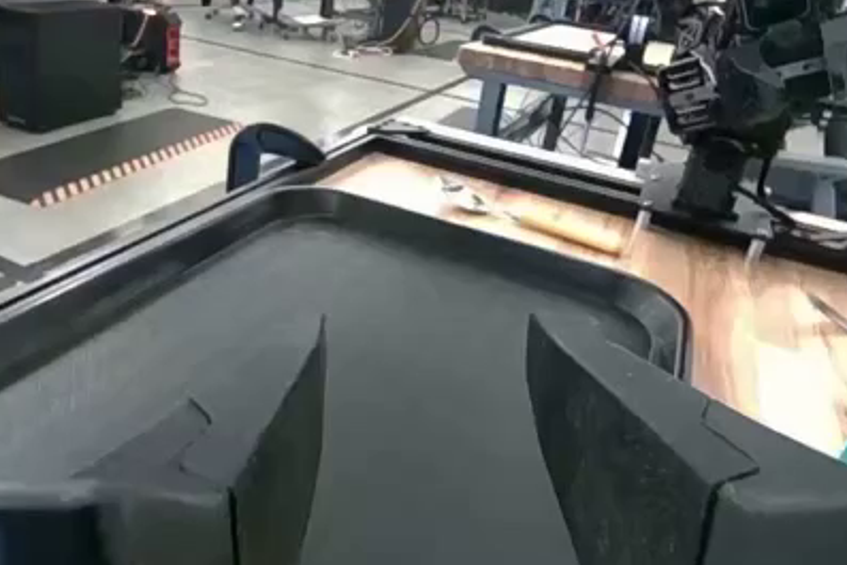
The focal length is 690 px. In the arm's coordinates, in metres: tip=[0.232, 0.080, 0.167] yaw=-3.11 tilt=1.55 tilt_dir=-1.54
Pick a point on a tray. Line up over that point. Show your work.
Tray: pixel (22, 399)
Where the gripper would land: below the picture
Gap right in the picture ≈ -0.170 m
Gap up in the picture ≈ 0.200 m
Picture right, in the arm's axes = (cos(yaw), sin(yaw)) = (cos(-3.11), sin(-3.11)) = (-1.000, -0.032)
Picture up, in the arm's axes = (-sin(yaw), cos(yaw)) = (0.032, -1.000)
Move = gap right × picture right + gap up × picture up = -0.170 × (-1.000, -0.032) + 0.200 × (0.032, -1.000) = (0.176, -0.195) m
Target = tip + move = (0.232, 0.080) + (0.176, -0.195) = (0.408, -0.115) m
Distance to move = √(0.176² + (-0.195)²) = 0.263 m
Lined up to begin with (within 0.02 m)? 0.263 ≥ 0.02, so no
